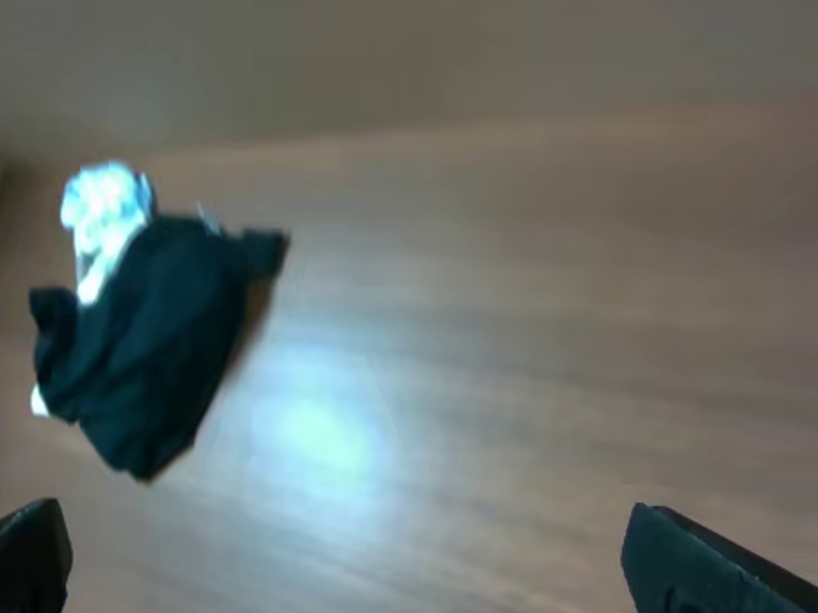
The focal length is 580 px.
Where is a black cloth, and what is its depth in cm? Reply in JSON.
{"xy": [134, 350], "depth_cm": 53.4}
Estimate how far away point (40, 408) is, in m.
0.651
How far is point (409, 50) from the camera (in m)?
0.464
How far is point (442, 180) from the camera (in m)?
0.522
